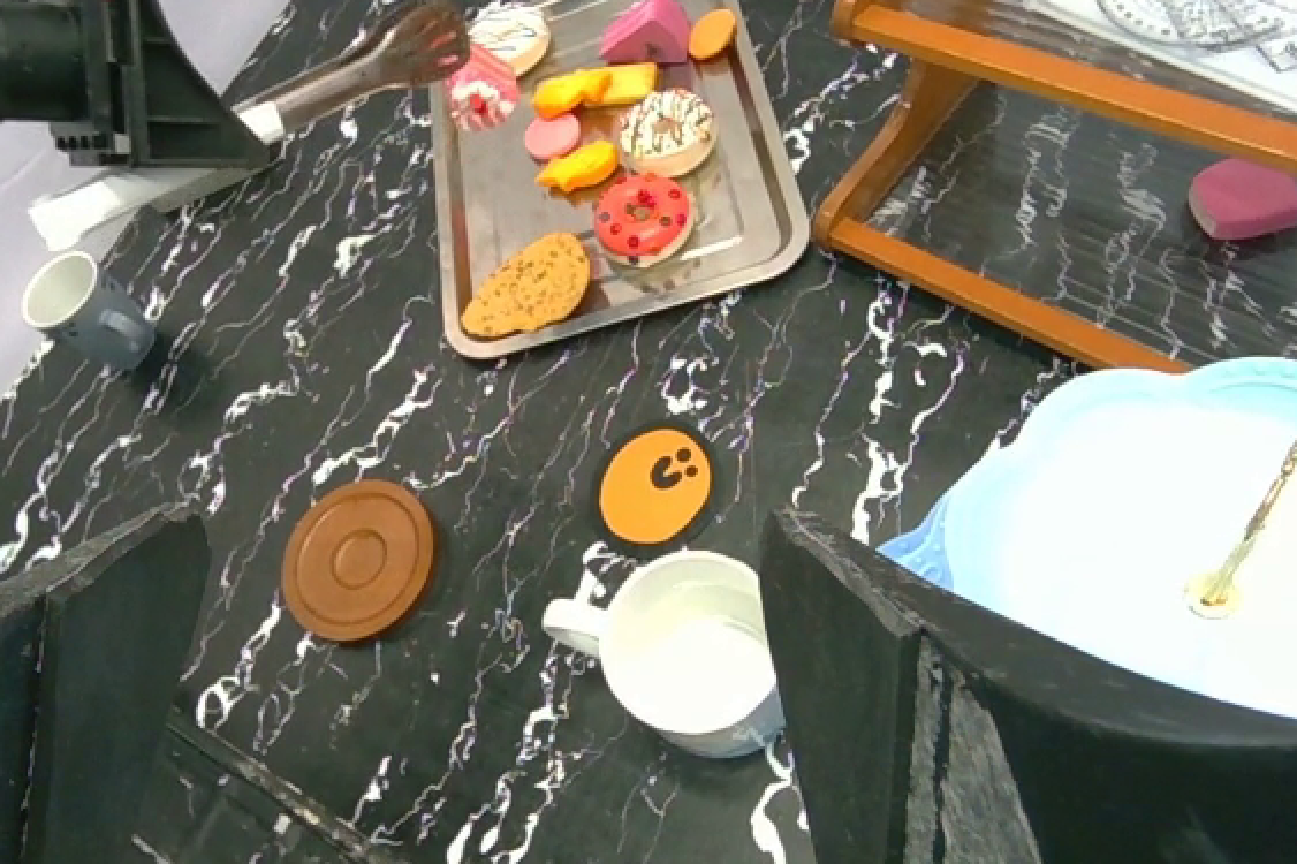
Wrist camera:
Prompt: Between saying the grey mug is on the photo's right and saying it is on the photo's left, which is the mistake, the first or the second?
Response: the first

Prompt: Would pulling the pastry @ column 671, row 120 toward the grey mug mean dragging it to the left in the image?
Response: yes

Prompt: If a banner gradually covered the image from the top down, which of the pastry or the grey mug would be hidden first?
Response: the pastry

